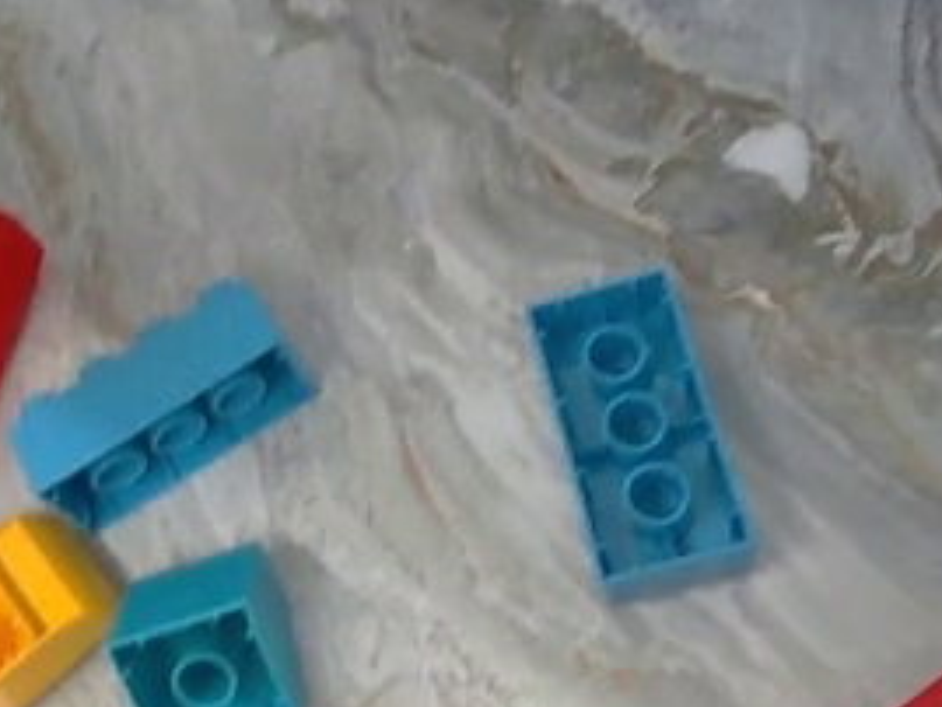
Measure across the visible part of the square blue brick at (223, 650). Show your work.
Physical size ≈ 3.5 cm
Opposite edges: (127, 681), (290, 630)
Size in pixels = sqrt((290 - 127)^2 + (681 - 630)^2) = 171 px
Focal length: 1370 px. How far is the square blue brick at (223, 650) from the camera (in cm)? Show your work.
Depth = focal length * physical size / size in pixels = 1370 * 3.5 / 171 = 28.0 cm
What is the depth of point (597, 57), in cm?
34.5
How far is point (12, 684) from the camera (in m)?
0.293
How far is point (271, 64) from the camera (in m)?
0.369
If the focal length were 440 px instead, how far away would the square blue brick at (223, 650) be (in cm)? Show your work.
Depth = focal length * physical size / size in pixels = 440 * 3.5 / 171 = 9.0 cm
